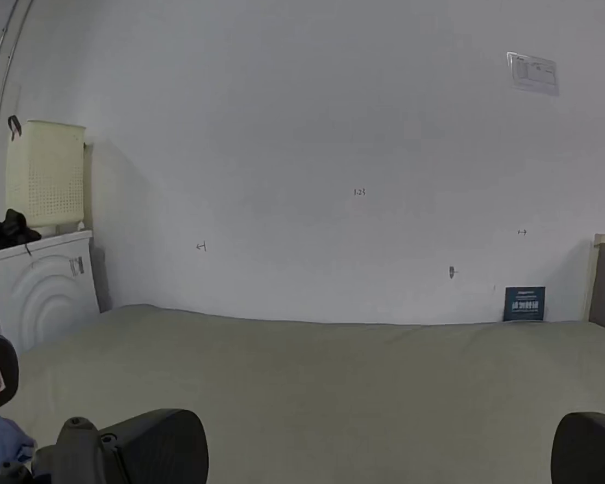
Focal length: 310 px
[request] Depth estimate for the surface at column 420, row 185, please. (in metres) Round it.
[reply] 1.01
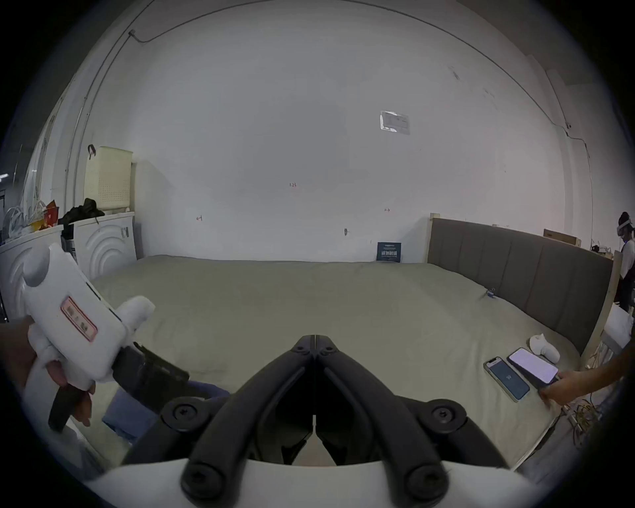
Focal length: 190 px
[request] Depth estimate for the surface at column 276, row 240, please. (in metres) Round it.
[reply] 1.16
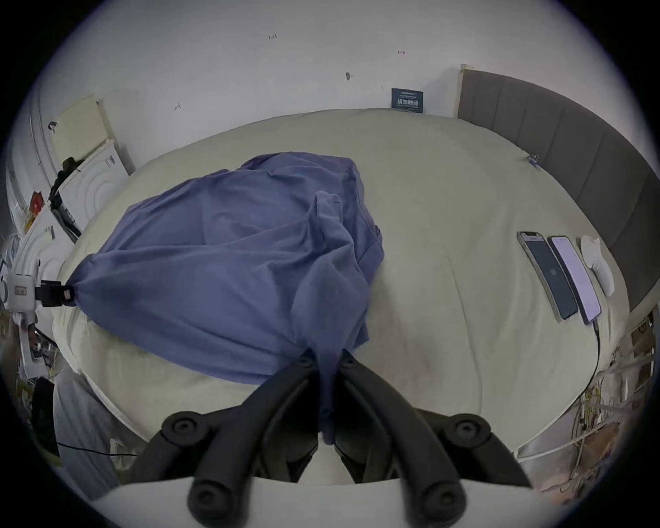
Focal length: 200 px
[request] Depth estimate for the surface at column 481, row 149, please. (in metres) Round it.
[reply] 0.36
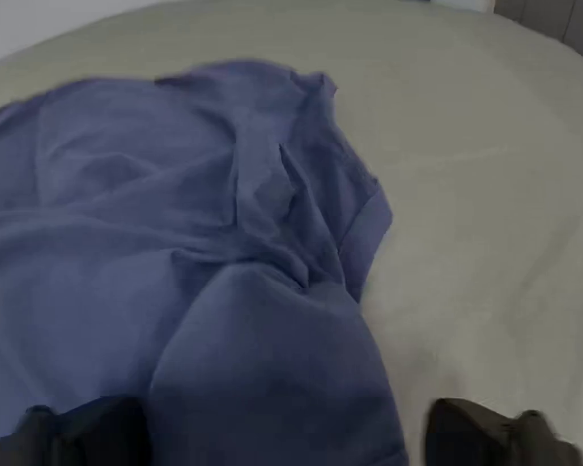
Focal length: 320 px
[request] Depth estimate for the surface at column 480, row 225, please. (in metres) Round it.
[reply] 0.17
